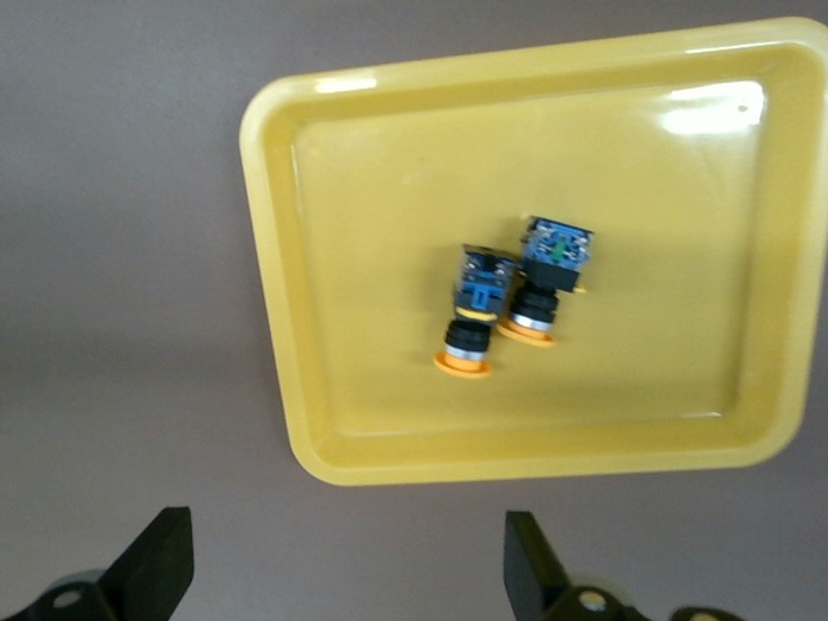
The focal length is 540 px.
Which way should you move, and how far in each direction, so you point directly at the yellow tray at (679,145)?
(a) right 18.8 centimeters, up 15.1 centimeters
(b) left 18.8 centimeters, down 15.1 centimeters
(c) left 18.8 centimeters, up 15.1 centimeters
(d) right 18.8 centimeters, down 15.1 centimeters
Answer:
a
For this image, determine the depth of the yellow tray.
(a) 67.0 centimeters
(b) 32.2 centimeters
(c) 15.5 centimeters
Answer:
b
